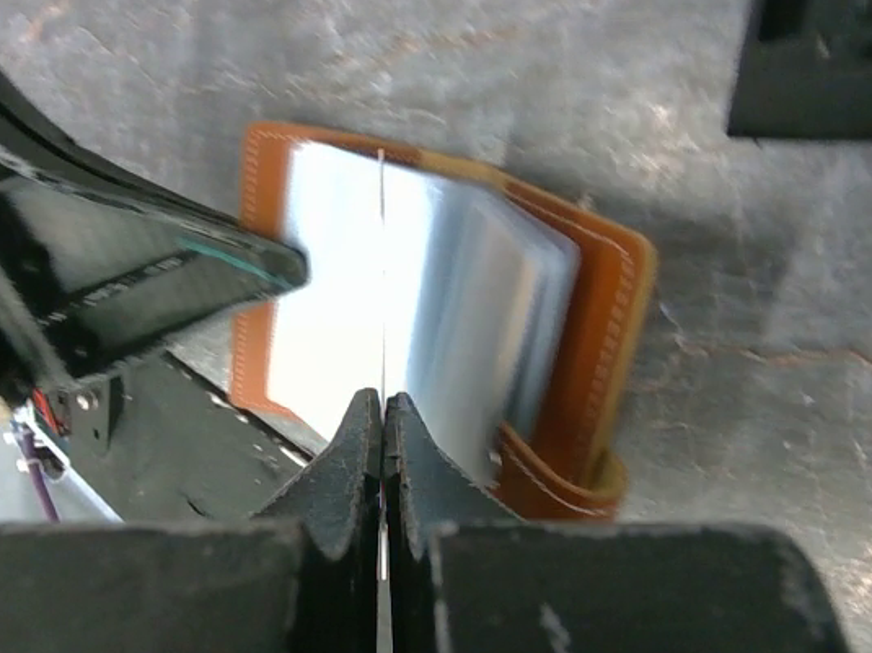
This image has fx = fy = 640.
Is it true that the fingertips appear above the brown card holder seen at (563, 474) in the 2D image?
Yes.
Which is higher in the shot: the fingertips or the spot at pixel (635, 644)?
The fingertips.
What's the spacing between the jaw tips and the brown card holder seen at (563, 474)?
4.8 centimetres.
